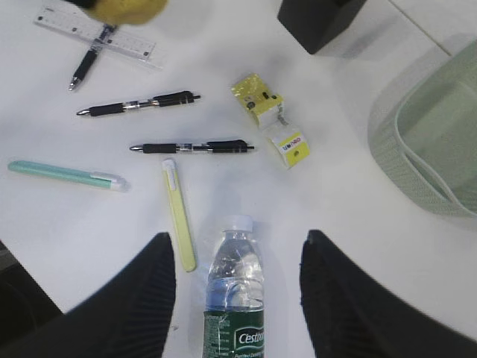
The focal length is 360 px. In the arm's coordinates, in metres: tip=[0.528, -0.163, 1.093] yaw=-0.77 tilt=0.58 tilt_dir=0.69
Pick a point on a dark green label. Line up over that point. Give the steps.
Dark green label: pixel (232, 333)
Going straight down, the gripper lands at: (212, 225)
Error right in the image ≈ 0.018 m
Error up in the image ≈ -0.099 m
Image right, in the arm's axes = (cos(yaw), sin(yaw)) = (cos(-0.77), sin(-0.77)) = (0.718, -0.696)
Image up, in the arm's axes = (-sin(yaw), cos(yaw)) = (0.696, 0.718)
Move = error right × image right + error up × image up = 0.018 × (0.718, -0.696) + (-0.099) × (0.696, 0.718) = (-0.056, -0.084) m
New position = tip + move = (0.528, -0.163) + (-0.056, -0.084) = (0.472, -0.247) m
Length of the move = √((-0.056)² + (-0.084)²) = 0.101 m
Lined up to begin with (within 0.02 m)? 0.101 ≥ 0.02, so no
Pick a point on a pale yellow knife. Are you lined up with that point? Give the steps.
Pale yellow knife: pixel (169, 169)
Going straight down, the gripper lands at: (212, 225)
Error right in the image ≈ -0.050 m
Error up in the image ≈ 0.064 m
Image right, in the arm's axes = (cos(yaw), sin(yaw)) = (cos(-0.77), sin(-0.77)) = (0.718, -0.696)
Image up, in the arm's axes = (-sin(yaw), cos(yaw)) = (0.696, 0.718)
Move = error right × image right + error up × image up = -0.050 × (0.718, -0.696) + 0.064 × (0.696, 0.718) = (0.009, 0.081) m
New position = tip + move = (0.528, -0.163) + (0.009, 0.081) = (0.537, -0.082) m
Length of the move = √(0.009² + 0.081²) = 0.081 m
Lined up (within 0.02 m)? 0.081 ≥ 0.02, so no
